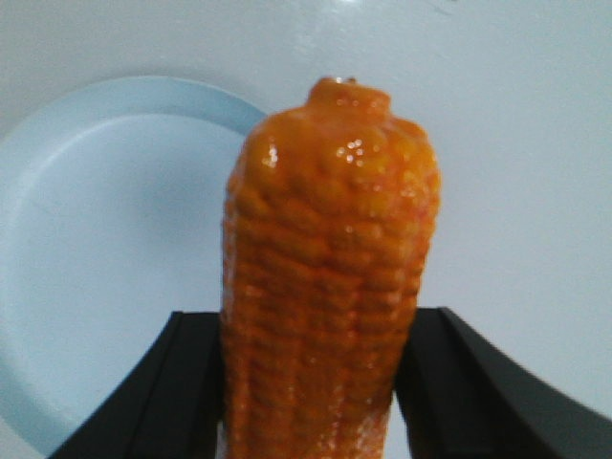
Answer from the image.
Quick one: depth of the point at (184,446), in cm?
7.4

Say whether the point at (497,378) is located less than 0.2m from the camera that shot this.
Yes

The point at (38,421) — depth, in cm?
22.5

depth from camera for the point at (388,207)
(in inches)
3.3

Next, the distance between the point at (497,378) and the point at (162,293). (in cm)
17.8

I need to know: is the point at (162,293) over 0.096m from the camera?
Yes

